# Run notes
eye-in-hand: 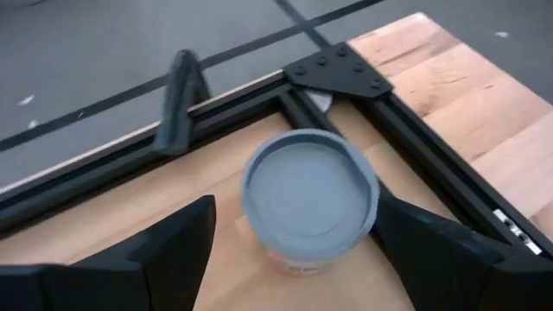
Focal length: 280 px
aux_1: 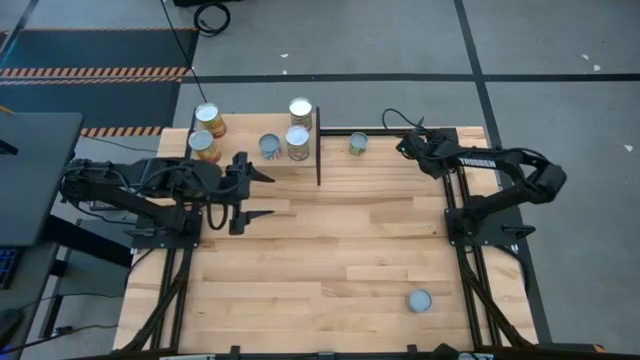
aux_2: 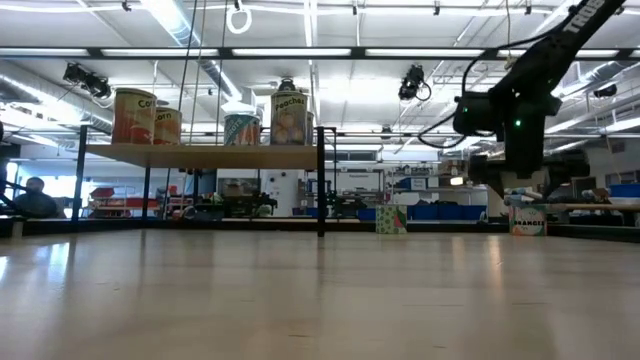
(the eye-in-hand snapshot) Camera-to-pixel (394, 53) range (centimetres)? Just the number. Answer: 25.1
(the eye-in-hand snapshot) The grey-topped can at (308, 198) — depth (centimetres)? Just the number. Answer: 14.2
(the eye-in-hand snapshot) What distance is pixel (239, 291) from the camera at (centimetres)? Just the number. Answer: 16.9
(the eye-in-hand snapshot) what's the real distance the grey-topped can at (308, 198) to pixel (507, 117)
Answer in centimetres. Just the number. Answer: 18.2
